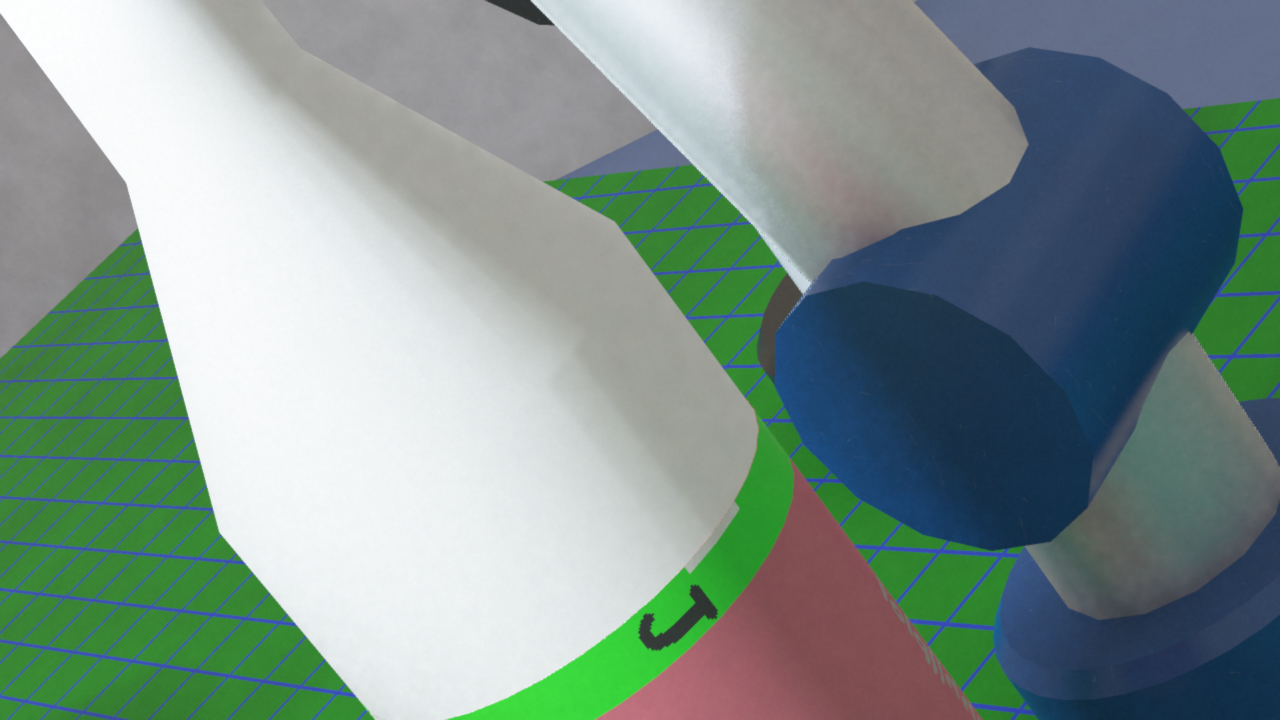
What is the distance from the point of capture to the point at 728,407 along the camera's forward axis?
1.576 ft

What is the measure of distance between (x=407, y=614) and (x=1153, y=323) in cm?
18.2

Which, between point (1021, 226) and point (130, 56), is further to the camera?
point (1021, 226)

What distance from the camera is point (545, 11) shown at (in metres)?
0.586

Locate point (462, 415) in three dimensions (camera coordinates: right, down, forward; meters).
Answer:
(-0.025, 0.008, 0.449)

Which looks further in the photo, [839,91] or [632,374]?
[839,91]

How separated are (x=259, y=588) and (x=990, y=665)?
35.1cm

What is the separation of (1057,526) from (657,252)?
441 millimetres

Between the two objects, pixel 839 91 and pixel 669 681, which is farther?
pixel 839 91

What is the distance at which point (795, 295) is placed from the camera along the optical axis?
82.9cm

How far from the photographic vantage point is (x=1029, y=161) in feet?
1.911

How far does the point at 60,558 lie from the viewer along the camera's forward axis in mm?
1126

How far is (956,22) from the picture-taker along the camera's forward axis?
9.795 ft

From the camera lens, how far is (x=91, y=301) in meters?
1.371

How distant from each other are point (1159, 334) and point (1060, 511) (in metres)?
0.037

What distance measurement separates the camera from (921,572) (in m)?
0.748

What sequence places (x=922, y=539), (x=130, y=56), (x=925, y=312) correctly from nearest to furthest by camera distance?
(x=130, y=56), (x=925, y=312), (x=922, y=539)

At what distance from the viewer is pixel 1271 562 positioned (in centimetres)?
59.6

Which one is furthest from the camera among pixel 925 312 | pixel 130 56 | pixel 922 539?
pixel 922 539

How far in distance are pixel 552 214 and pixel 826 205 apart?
11.7 cm

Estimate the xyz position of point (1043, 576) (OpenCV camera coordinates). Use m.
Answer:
(0.081, 0.043, 0.641)

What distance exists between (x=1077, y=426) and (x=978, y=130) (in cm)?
5.8

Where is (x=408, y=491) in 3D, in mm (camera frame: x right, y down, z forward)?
(-33, 19, 450)
